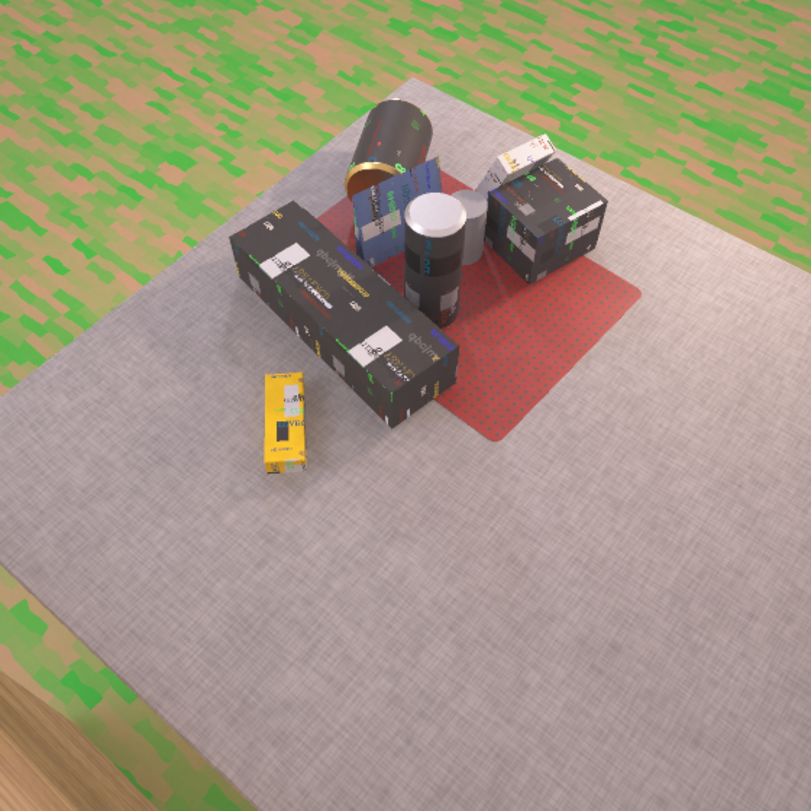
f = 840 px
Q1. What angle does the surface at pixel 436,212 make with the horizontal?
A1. approximately 0 degrees

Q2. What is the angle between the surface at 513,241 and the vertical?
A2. approximately 0 degrees

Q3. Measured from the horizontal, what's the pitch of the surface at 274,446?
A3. approximately 0 degrees

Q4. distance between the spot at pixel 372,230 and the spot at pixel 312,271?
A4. approximately 0.090 m

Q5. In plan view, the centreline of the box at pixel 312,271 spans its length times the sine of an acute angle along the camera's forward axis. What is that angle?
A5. approximately 49 degrees

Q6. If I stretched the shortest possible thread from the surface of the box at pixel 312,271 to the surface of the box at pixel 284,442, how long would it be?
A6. approximately 0.029 m

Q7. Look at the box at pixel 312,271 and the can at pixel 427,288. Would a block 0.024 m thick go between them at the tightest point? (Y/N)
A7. N

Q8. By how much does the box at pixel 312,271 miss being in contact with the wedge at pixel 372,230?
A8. approximately 0.026 m

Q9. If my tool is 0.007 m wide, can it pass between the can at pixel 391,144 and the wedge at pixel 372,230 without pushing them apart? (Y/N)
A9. Y

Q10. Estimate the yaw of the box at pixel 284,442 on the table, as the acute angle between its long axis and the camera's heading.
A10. approximately 5 degrees

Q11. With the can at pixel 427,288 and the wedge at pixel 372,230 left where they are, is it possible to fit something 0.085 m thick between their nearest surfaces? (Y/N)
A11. N

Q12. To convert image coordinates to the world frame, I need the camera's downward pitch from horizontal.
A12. approximately 57 degrees

